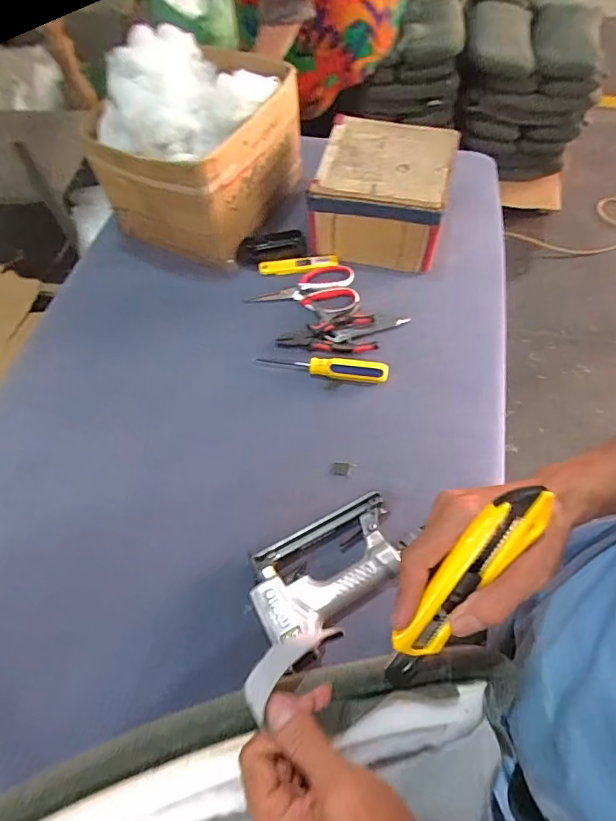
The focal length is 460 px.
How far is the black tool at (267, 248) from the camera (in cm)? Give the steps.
Edge pixels: (236, 255), (305, 239)
Physical size across the line of sight ≈ 12.6 cm
Size in pixels = √((305 − 236)² + (255 − 239)²) = 71 px
Distance from the camera = focal length × physical size / size in pixels = 460 × 12.6 / 71 = 81.6 cm
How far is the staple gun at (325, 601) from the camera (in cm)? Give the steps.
Edge pixels: (259, 622), (401, 546)
Physical size across the line of sight ≈ 18.4 cm
Size in pixels = √((401 − 259)² + (622 − 546)²) = 161 px
Distance from the camera = focal length × physical size / size in pixels = 460 × 18.4 / 161 = 52.6 cm
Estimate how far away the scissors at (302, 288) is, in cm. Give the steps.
Edge pixels: (253, 297), (351, 309)
Physical size across the line of sight ≈ 16.5 cm
Size in pixels = √((351 − 253)² + (309 − 297)²) = 99 px
Distance from the camera = focal length × physical size / size in pixels = 460 × 16.5 / 99 = 76.7 cm
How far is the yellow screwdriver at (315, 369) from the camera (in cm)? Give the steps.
Edge pixels: (257, 362), (389, 373)
Physical size across the line of sight ≈ 19.6 cm
Size in pixels = √((389 − 257)² + (373 − 362)²) = 132 px
Distance from the camera = focal length × physical size / size in pixels = 460 × 19.6 / 132 = 68.3 cm
